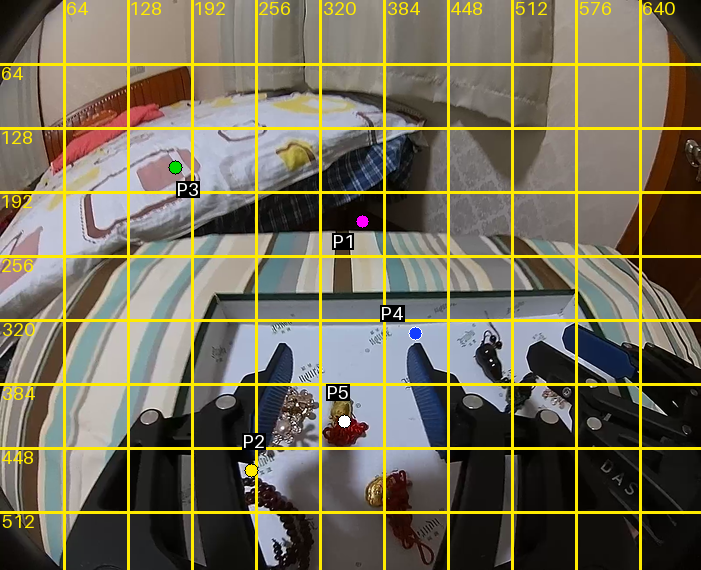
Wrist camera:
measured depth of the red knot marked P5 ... 0.147 m
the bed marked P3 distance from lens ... 0.426 m
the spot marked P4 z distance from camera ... 0.207 m
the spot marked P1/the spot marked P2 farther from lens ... The spot marked P1
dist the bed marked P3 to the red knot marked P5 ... 0.548 m
